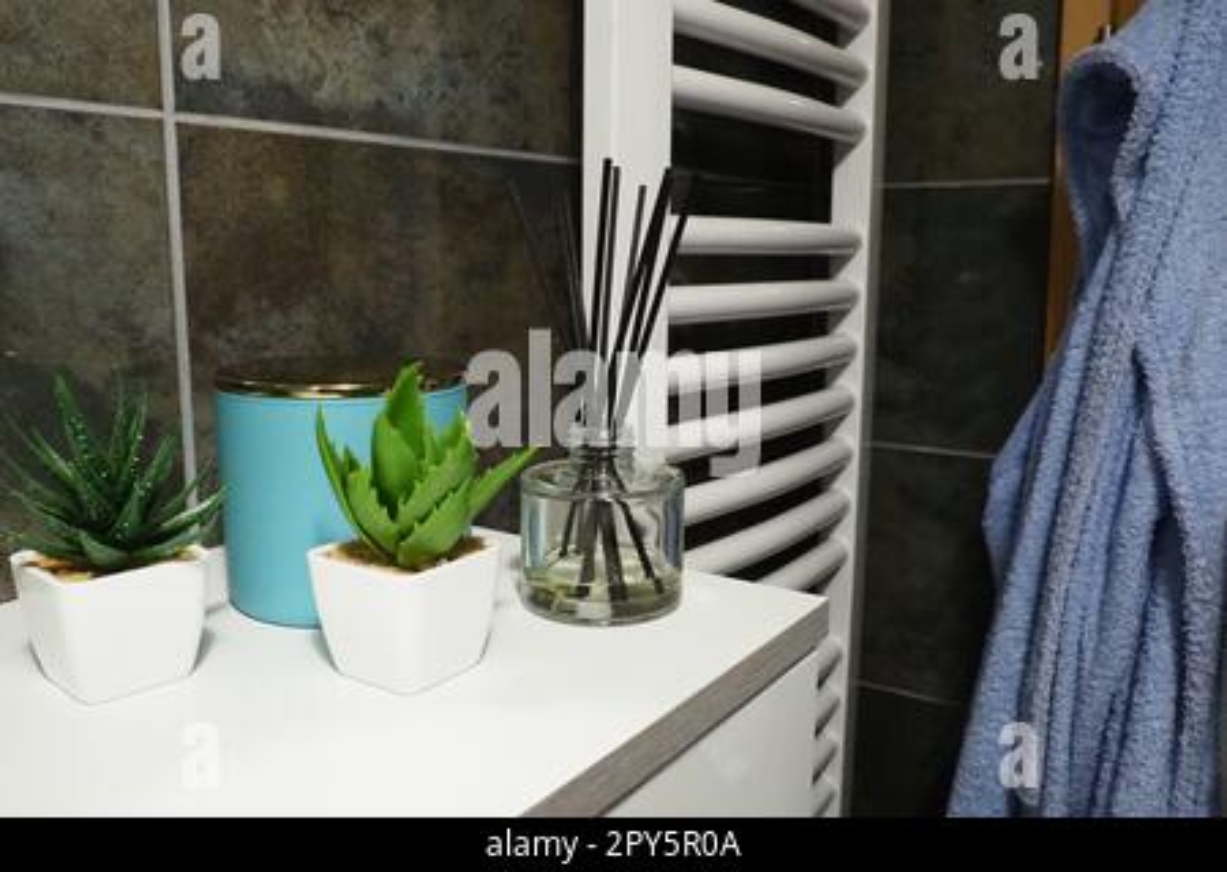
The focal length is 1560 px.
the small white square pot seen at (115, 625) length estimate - 63 mm.
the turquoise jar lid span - 100 mm.
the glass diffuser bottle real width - 69 mm.
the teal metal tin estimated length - 107 mm.
